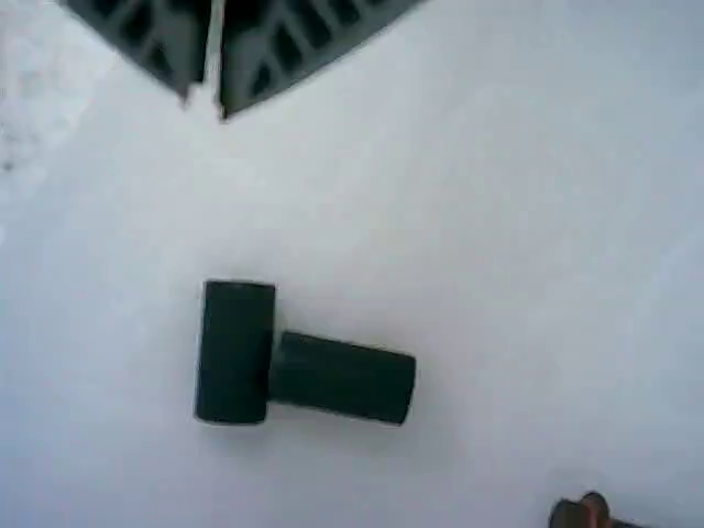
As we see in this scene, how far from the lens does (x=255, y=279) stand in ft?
0.951

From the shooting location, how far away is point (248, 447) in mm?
281

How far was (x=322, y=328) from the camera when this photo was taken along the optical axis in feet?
0.951

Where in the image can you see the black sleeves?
[340, 377]

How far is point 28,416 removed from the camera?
27.6 cm

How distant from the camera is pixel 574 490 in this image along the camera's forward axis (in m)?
0.290

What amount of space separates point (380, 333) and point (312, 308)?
4.2 cm

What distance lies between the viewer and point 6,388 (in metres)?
0.278

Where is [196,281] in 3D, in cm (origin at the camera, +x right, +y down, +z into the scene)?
(-9.7, 1.0, 28.8)

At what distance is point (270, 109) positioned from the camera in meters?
0.299

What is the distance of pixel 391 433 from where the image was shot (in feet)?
0.940

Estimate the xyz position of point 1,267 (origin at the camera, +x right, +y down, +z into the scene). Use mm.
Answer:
(-208, 2, 284)

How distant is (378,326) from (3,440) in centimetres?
21.9
